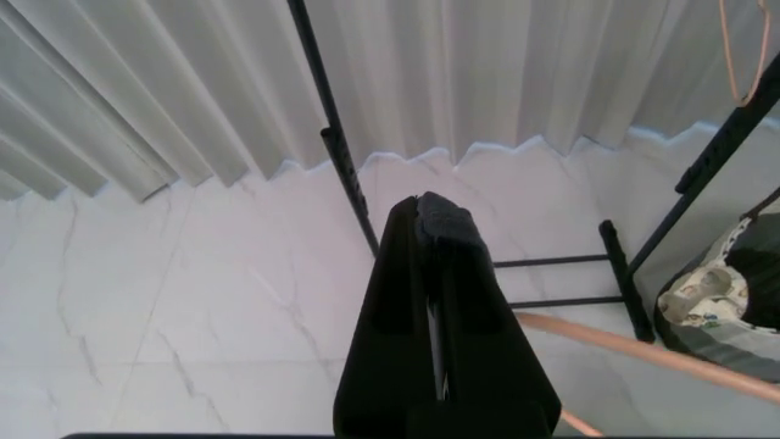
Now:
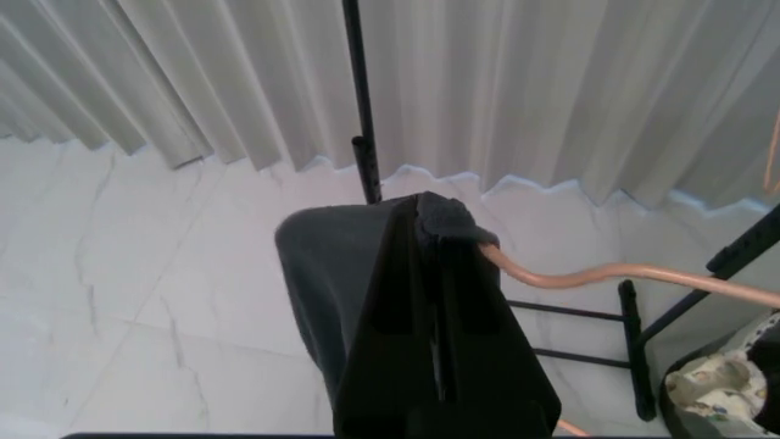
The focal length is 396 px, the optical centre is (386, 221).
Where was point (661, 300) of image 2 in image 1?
[640, 232]
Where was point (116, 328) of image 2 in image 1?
[117, 372]
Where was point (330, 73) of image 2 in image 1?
[282, 75]
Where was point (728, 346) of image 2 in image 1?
[707, 259]
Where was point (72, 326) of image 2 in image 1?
[71, 380]
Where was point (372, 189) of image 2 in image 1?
[349, 179]
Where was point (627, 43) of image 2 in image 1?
out of view
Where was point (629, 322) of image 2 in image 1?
[614, 259]
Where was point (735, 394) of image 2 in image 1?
[721, 299]
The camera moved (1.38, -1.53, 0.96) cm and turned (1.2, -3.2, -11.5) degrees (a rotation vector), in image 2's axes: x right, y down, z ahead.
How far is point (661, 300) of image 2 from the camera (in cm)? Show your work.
In image 1: (640, 232)
Lens distortion: small
With the camera's turn undone = (640, 232) rotated by (-1.2, 3.2, 11.5) degrees = (664, 296)
Parallax in y = 296 − 300 = -4 px, too small to triangulate
Depth ≈ 123.4 cm
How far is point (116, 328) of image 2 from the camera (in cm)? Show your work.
In image 1: (117, 372)
Lens distortion: small
With the camera's turn undone = (117, 372) rotated by (-1.2, 3.2, 11.5) degrees = (122, 323)
Parallax in x = 122 − 116 = 6 px, too small to triangulate
Depth ≈ 132.0 cm
